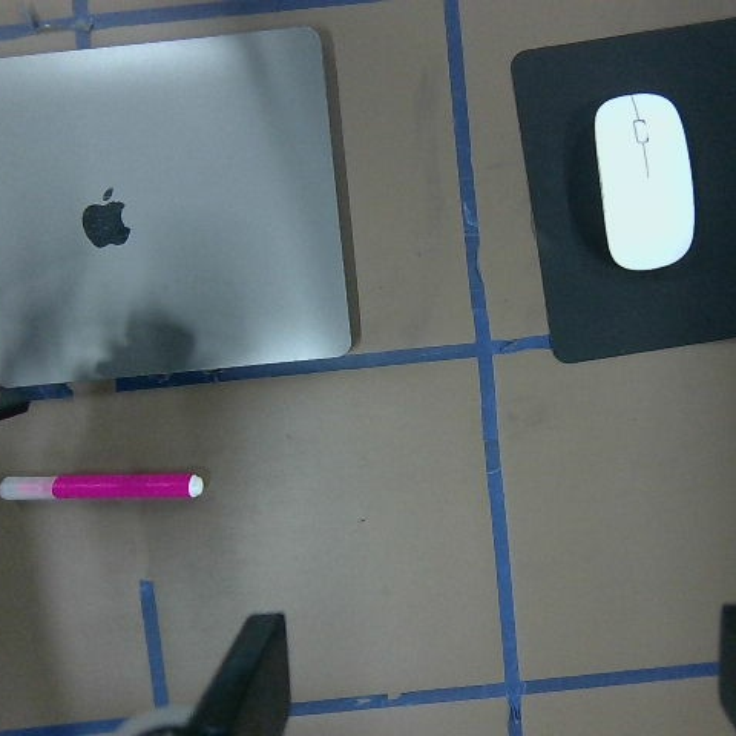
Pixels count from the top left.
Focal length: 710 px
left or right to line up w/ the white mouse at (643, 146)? For the white mouse at (643, 146), it's right.
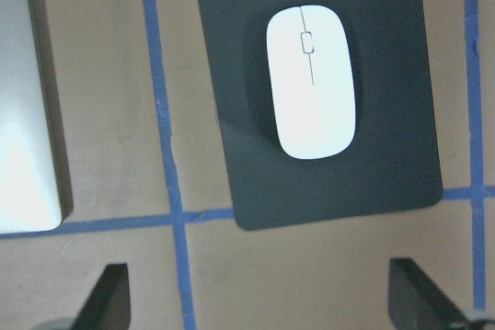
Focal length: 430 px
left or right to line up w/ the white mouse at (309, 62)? For the white mouse at (309, 62), it's right.
